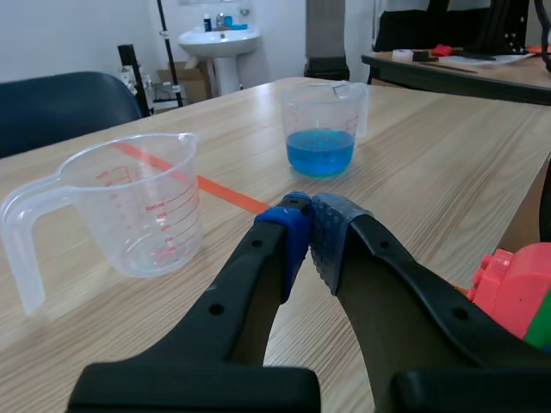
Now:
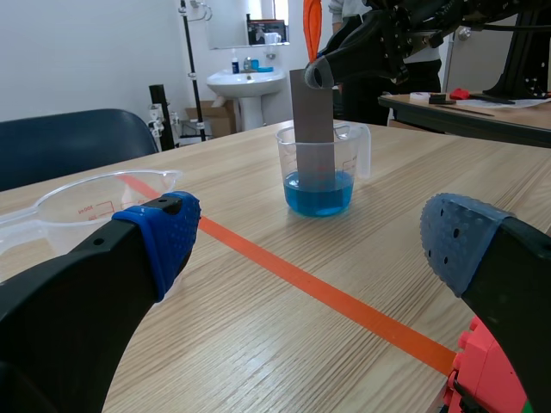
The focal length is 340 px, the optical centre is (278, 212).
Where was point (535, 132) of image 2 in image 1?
[517, 88]
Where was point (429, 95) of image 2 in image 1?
[411, 52]
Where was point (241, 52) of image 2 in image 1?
[213, 7]
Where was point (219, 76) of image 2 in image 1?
[190, 34]
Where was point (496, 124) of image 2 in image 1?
[479, 81]
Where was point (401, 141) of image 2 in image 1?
[390, 100]
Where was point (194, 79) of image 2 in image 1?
[166, 38]
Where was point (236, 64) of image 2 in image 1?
[208, 21]
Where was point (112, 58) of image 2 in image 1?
[72, 14]
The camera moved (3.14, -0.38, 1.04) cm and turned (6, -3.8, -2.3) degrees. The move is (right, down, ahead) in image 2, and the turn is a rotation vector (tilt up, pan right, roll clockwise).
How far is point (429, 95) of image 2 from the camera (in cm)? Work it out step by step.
Match in image 1: (411, 52)
Lens distortion: small
With the camera's turn undone = (411, 52) rotated by (-6, 3.8, 2.3) degrees = (437, 95)
Disparity in x = 437 - 429 = 8 px, too small to triangulate
Estimated depth ≈ 106.5 cm
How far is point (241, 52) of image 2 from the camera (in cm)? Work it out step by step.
Match in image 1: (213, 7)
Lens distortion: small
With the camera's turn undone = (213, 7) rotated by (-6, 3.8, 2.3) degrees = (246, 53)
Disparity in x = 246 - 241 = 5 px, too small to triangulate
Estimated depth ≈ 258.6 cm
